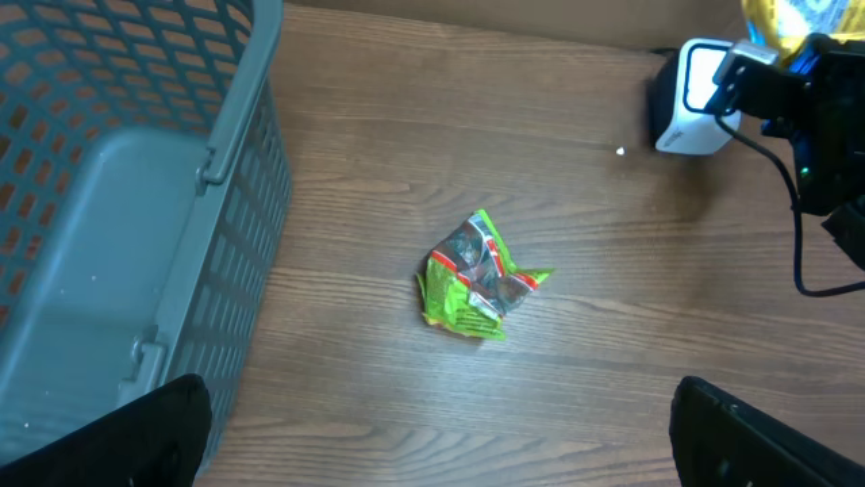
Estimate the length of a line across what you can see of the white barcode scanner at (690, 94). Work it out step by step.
Real size ~ 14.1 cm
Opposite edges: (689, 153), (691, 39)
Size in the image = sqrt((691 - 689)**2 + (153 - 39)**2) = 114 px
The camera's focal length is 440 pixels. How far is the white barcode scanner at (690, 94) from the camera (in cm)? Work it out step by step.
Distance from the camera = focal length * real size / size in the image = 440 * 14.1 / 114 = 54.4 cm
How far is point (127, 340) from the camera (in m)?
0.472
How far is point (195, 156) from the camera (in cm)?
53.6
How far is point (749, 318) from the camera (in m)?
0.543
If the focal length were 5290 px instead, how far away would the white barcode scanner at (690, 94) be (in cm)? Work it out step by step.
Distance from the camera = focal length * real size / size in the image = 5290 * 14.1 / 114 = 654.3 cm
